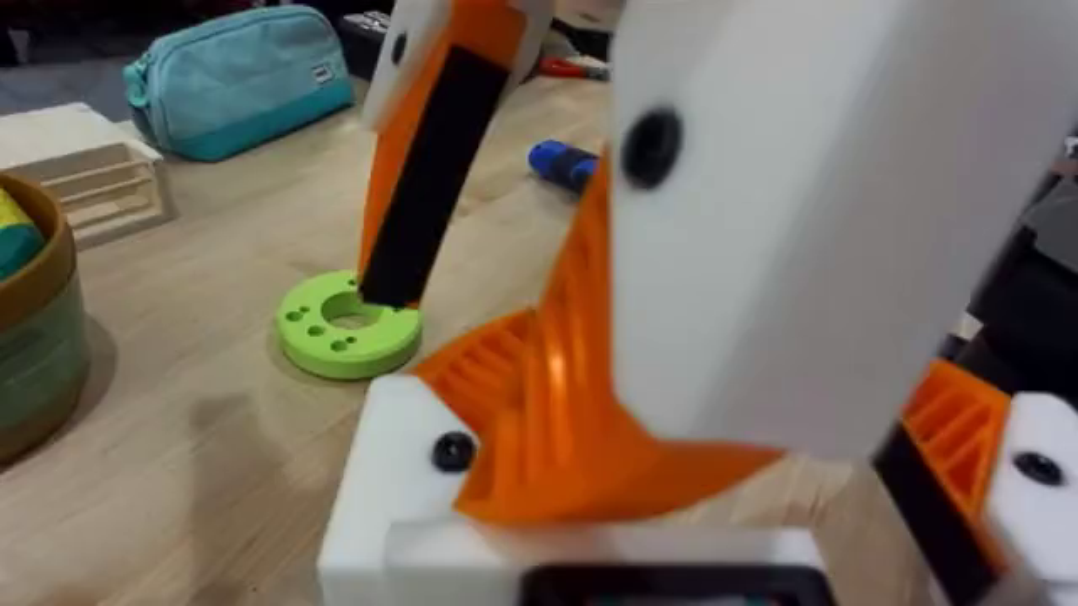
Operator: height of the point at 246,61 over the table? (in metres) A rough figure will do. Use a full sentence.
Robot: The point at 246,61 is 0.07 meters above the table.
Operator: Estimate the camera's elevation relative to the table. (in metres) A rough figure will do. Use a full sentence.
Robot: The lens's height over the table is 0.28 meters.
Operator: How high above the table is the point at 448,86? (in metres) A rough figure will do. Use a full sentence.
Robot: Relative to the table, the height of the point at 448,86 is 0.22 meters.
